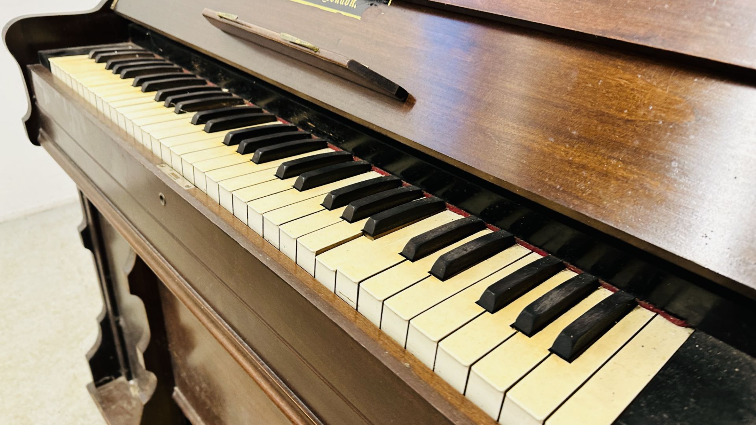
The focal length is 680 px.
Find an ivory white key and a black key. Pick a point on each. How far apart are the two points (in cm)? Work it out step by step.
Ivory white key: at (367, 271), depth: about 54.7 cm
Black key: at (519, 283), depth: about 52.7 cm
Offset in the image plane: about 11.8 cm
Depth offset = 54.7 - 52.7 = 2.0 cm
Distance = sqrt(offset in the image plane^2 + depth offset^2) = sqrt(11.8^2 + 2.0^2) = 12.0 cm
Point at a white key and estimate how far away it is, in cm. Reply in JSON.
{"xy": [568, 375], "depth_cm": 46.2}
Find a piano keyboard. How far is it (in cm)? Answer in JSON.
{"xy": [395, 248], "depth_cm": 58.0}
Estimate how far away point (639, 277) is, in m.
0.528
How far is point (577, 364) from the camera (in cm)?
47.1
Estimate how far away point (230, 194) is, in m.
0.659
